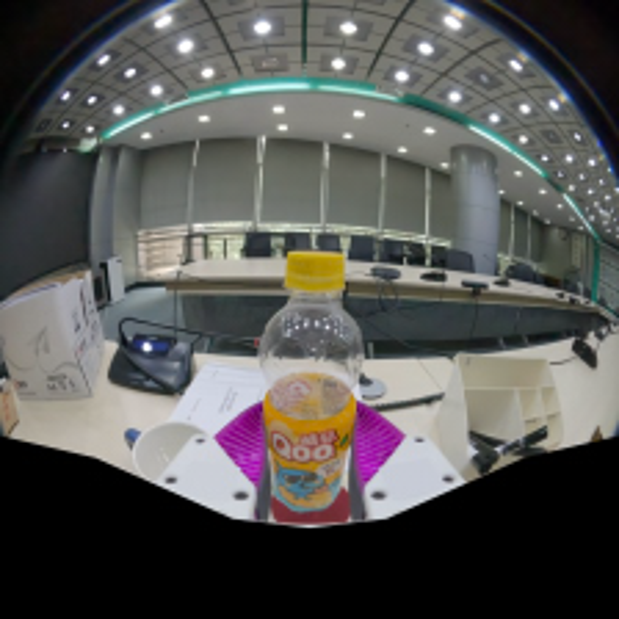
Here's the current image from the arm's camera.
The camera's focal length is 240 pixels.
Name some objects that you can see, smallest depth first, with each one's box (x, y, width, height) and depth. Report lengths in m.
- white cup: [133, 423, 71, 58]; 0.188 m
- white paper sheet: [171, 365, 94, 72]; 0.363 m
- long conference table: [163, 257, 453, 91]; 1.708 m
- black office chair: [445, 249, 30, 25]; 2.727 m
- black office chair: [243, 232, 31, 25]; 4.283 m
- black office chair: [285, 232, 27, 25]; 4.405 m
- black office chair: [348, 235, 25, 28]; 4.600 m
- black office chair: [318, 232, 25, 19]; 4.692 m
- black office chair: [381, 238, 25, 27]; 4.907 m
- black office chair: [406, 243, 20, 22]; 5.303 m
- black office chair: [431, 246, 17, 22]; 5.409 m

